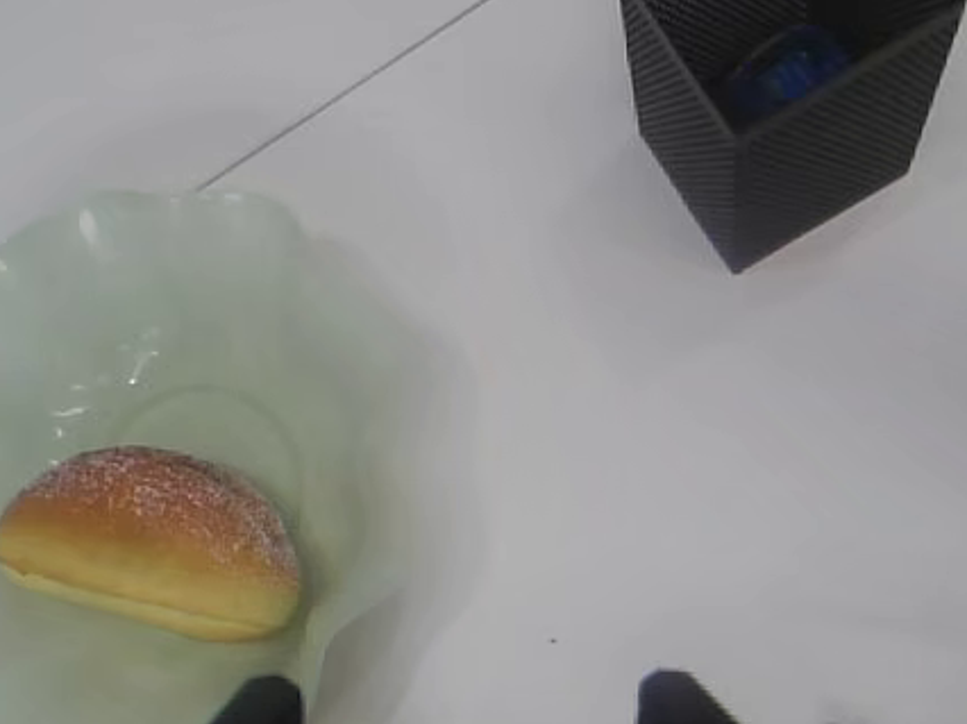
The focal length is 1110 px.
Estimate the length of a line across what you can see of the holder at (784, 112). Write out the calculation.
Actual size ≈ 9.6 cm
Edge pixels: (636, 112), (929, 112)
Apparent size = 929 − 636 = 293 px
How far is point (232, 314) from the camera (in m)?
0.437
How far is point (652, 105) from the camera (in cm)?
38.5
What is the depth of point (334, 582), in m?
0.407
